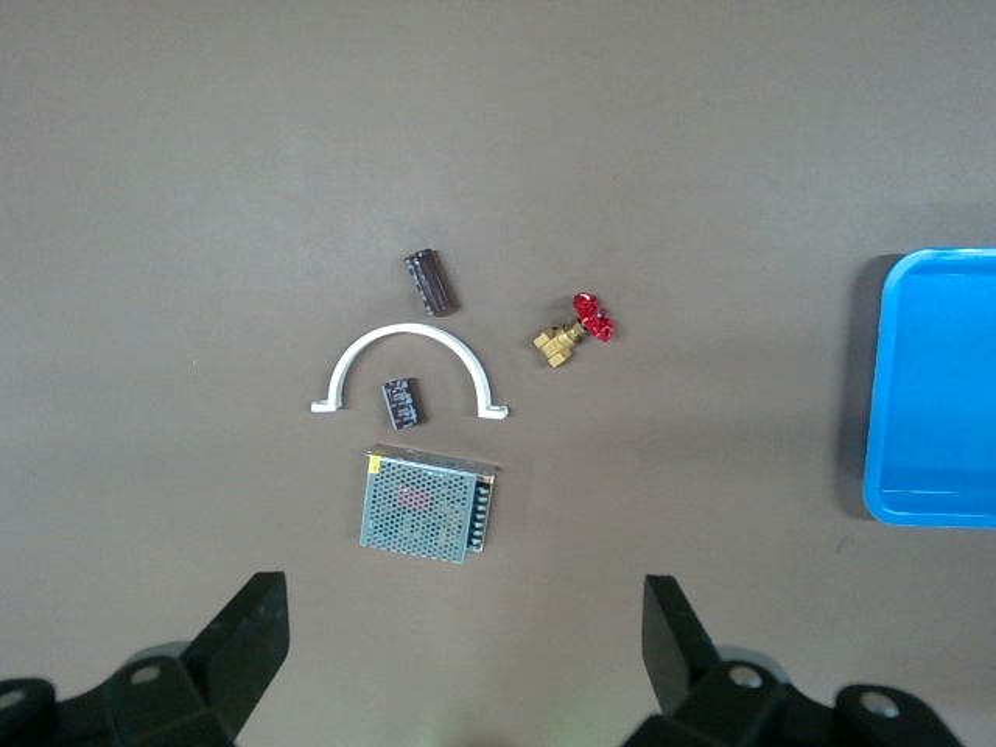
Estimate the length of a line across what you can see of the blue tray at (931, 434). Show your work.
Actual size ≈ 26.1 cm
Opposite edges: (929, 249), (929, 525)
Apparent size = 525 - 249 = 276 px
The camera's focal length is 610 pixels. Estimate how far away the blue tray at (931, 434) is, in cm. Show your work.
Depth = focal length * actual size / apparent size = 610 * 26.1 / 276 = 57.7 cm
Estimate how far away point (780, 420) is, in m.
0.602
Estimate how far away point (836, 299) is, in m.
0.578
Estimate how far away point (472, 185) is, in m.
0.588
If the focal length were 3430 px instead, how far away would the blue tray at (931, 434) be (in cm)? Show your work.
Depth = focal length * actual size / apparent size = 3430 * 26.1 / 276 = 324.4 cm
